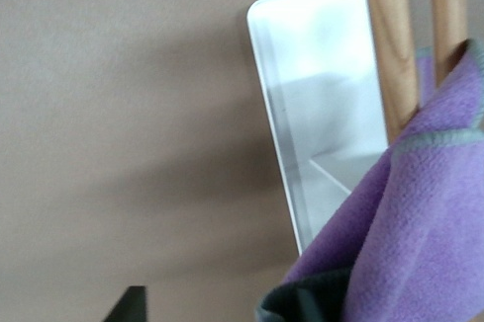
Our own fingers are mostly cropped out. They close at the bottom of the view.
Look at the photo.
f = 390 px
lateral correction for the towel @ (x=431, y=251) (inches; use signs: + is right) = +3
